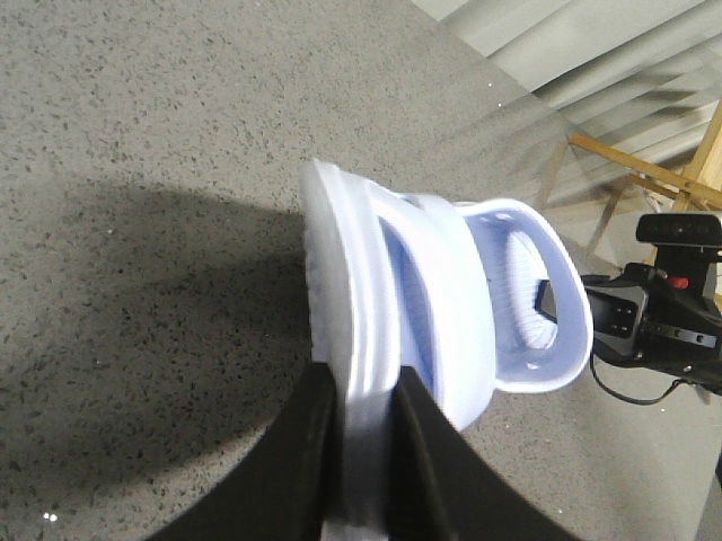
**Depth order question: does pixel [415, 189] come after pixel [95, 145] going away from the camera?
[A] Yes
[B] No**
A

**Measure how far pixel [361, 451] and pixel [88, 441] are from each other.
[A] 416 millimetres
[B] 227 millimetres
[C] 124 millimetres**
C

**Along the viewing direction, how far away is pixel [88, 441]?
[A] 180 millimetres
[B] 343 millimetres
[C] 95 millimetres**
A

